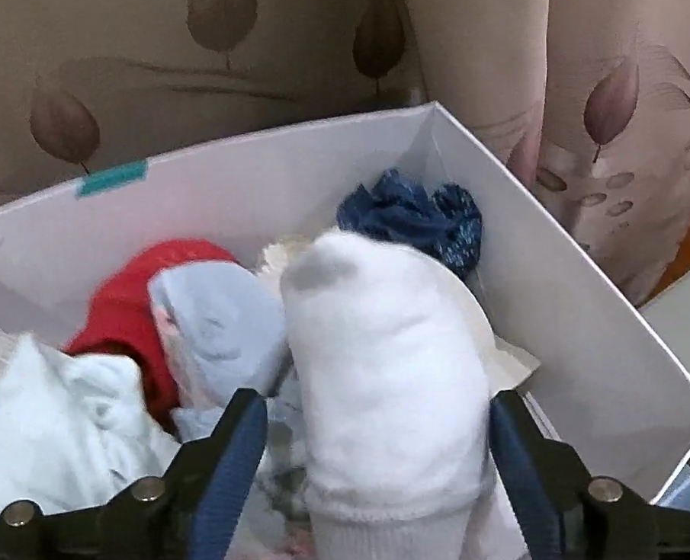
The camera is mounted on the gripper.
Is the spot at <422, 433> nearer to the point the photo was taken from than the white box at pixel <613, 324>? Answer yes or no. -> Yes
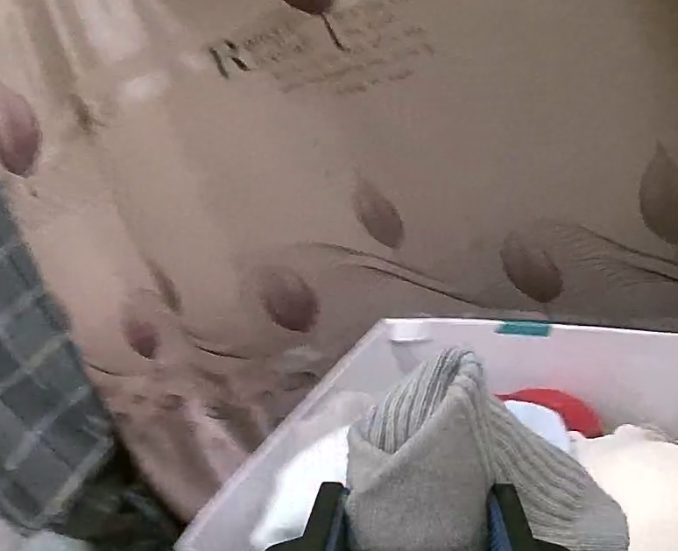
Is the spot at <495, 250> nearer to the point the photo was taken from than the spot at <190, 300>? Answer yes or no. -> Yes
